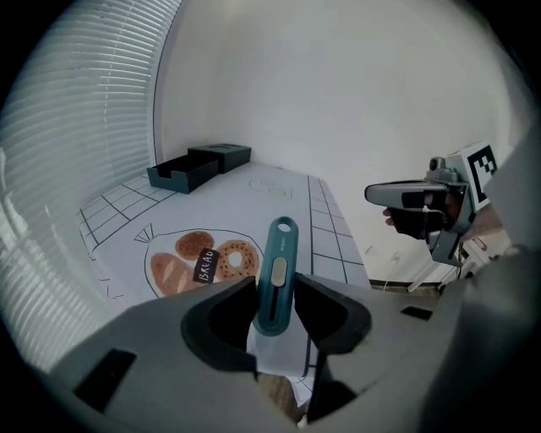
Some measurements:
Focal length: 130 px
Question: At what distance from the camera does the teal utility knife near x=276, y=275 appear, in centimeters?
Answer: 9.4

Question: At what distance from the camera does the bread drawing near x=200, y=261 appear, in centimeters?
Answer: 13.4

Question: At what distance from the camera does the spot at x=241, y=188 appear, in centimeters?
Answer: 31.5

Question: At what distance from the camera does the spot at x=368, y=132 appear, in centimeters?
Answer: 39.9

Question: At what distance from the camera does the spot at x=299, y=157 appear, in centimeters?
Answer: 51.8

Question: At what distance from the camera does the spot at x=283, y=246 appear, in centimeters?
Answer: 10.3

